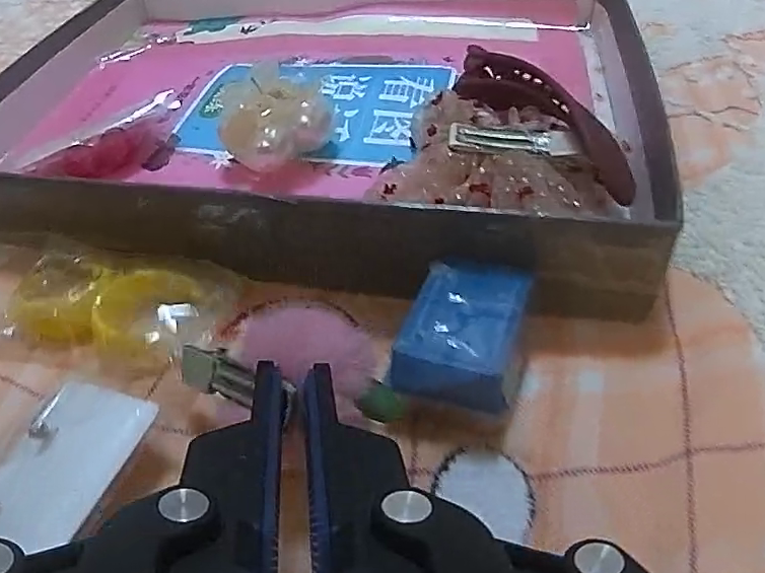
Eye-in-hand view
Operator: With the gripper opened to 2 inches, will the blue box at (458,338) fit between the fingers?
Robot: yes
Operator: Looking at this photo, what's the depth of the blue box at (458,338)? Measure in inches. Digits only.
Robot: 5.8
